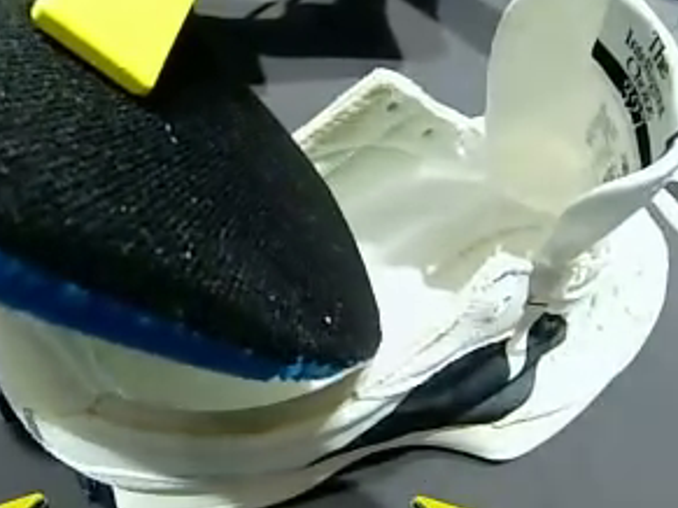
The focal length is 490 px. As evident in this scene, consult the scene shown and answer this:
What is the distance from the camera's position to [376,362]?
0.106 metres

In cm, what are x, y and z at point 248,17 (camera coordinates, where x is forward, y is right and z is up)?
(39.1, -7.0, 20.8)

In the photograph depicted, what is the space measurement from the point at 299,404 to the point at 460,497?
0.387 feet

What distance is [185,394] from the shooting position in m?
0.099

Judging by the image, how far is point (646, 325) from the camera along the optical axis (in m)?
0.194

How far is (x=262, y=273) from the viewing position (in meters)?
0.064

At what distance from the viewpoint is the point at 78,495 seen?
157 millimetres

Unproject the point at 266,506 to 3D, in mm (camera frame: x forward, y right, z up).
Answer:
(170, -26, -96)

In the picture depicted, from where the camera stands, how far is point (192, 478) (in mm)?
113

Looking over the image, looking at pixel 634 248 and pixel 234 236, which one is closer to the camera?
pixel 234 236

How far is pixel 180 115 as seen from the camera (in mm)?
68

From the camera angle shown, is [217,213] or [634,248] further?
[634,248]

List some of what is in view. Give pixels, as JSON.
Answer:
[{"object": "shoe", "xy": [455, 297]}]

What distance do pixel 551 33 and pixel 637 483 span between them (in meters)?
0.208

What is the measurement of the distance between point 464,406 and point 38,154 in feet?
0.437

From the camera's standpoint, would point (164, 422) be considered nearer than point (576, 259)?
Yes

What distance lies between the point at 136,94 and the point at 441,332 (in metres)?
0.076

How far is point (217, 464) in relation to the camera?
0.107 meters
